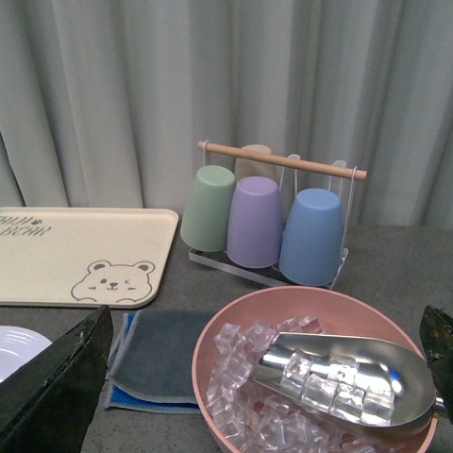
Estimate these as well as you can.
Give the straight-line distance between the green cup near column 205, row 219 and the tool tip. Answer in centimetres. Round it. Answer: 42
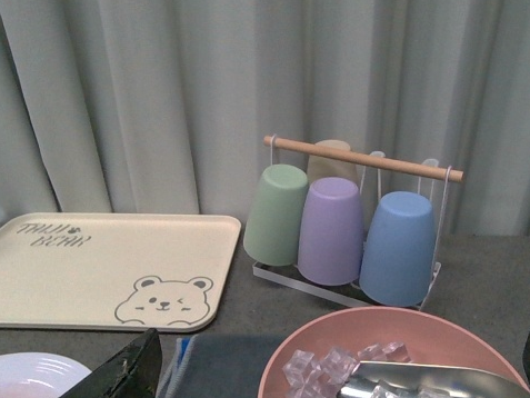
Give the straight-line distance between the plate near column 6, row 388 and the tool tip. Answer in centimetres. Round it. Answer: 45
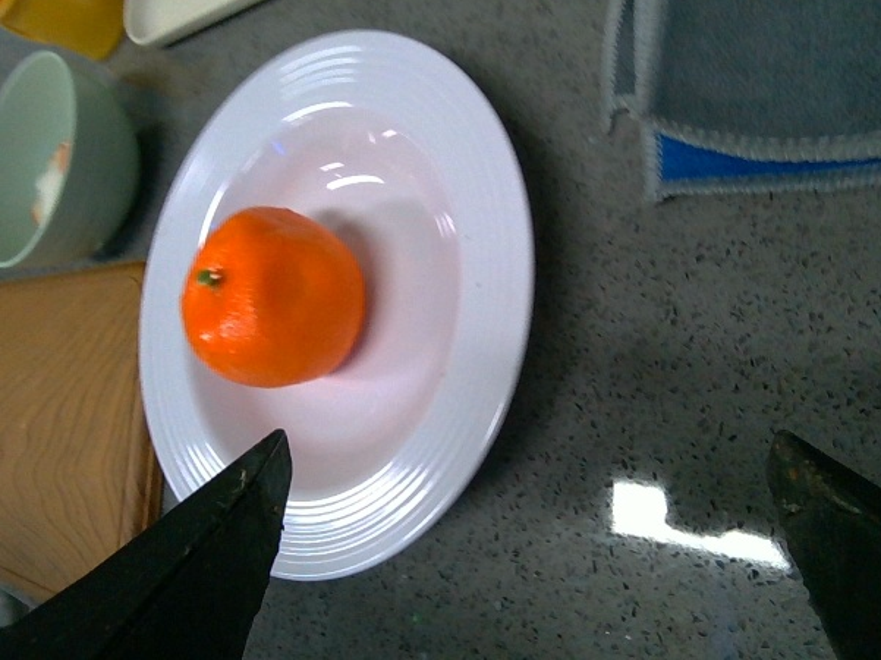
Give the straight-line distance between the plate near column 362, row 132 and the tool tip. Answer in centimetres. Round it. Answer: 19
